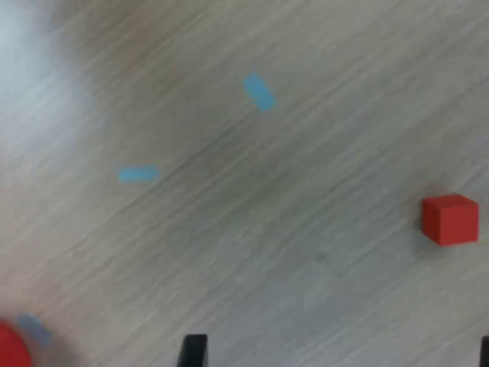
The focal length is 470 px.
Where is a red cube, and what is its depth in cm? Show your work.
Position in the image: (451, 215)
Endpoints: (450, 195), (450, 245)
Size in the image = 245 - 195 = 50 px
True size: about 3.4 cm
Distance from the camera = focal length * true size / size in the image = 470 * 3.4 / 50 = 32.0 cm
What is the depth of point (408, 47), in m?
0.29
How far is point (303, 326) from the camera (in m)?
0.34
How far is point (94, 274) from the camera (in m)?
0.31
